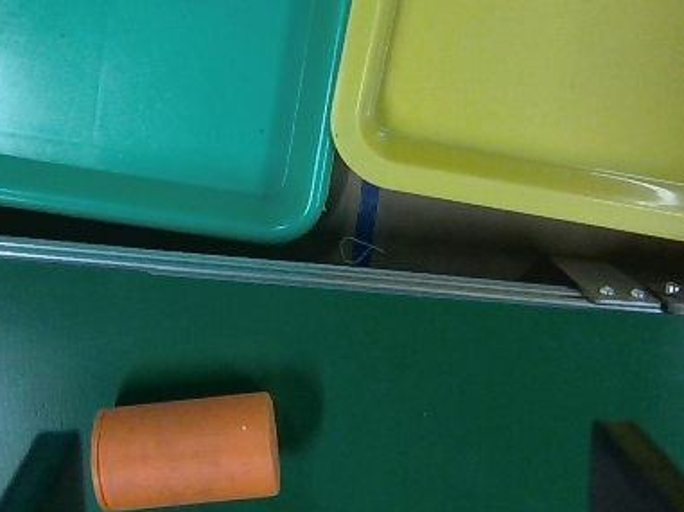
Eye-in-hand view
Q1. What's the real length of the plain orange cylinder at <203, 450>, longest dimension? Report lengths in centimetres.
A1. 8.2 centimeters

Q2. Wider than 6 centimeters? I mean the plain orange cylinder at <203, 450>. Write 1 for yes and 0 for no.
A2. 0

